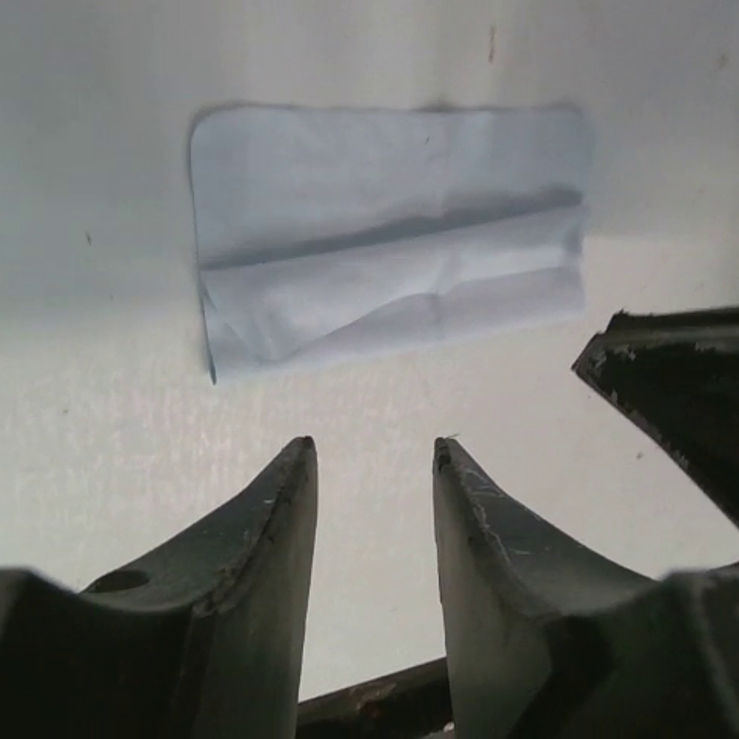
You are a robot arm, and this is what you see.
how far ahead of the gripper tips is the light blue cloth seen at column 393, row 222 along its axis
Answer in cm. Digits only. 8.1
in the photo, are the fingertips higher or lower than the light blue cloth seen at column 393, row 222 lower
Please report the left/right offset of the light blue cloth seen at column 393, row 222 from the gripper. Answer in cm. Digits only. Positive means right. 0.6
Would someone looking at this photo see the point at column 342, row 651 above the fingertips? no
